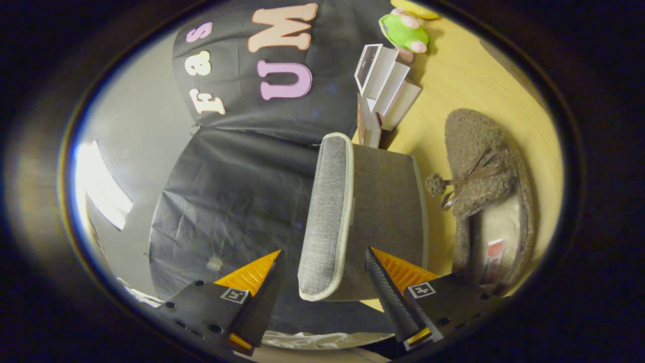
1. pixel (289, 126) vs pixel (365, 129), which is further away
pixel (289, 126)
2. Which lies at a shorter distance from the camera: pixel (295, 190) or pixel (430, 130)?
pixel (430, 130)
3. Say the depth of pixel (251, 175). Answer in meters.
1.030 m
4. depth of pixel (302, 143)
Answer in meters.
1.183 m
